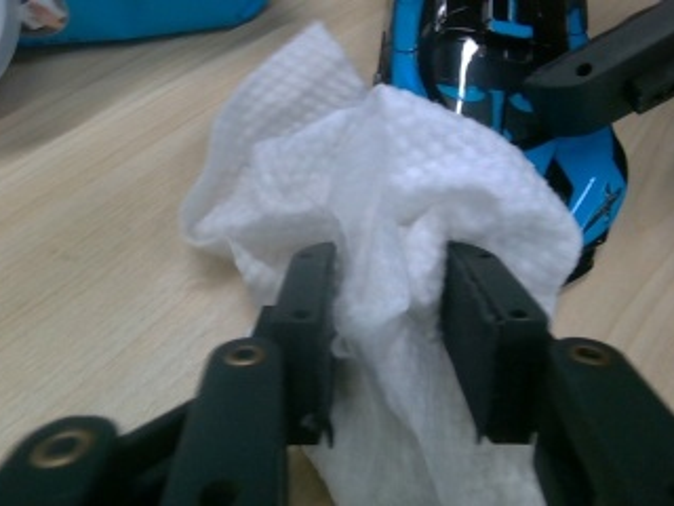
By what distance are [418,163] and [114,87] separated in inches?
4.11

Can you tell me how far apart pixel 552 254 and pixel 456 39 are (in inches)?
2.71

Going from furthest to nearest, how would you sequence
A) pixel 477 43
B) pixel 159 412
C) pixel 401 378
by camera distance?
pixel 477 43
pixel 159 412
pixel 401 378

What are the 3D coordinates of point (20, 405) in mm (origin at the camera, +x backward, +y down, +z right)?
(-98, 32, -67)

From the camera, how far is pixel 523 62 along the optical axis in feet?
0.40

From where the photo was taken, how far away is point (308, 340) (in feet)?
0.22

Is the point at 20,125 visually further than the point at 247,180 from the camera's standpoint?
Yes

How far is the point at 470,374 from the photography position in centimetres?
7.4

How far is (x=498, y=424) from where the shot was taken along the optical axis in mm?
68

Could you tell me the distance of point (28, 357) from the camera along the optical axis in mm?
102

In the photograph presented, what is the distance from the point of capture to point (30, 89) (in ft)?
0.45

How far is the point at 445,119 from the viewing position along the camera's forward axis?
0.09 metres

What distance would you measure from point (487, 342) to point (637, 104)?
7.8cm

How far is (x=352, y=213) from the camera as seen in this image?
0.09 m

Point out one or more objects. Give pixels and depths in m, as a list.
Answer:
- crumpled white wipe (397, 190): 0.085 m

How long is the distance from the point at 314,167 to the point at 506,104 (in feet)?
0.20

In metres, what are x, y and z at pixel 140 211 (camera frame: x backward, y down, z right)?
(-0.122, -0.011, -0.052)

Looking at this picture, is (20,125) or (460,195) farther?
(20,125)
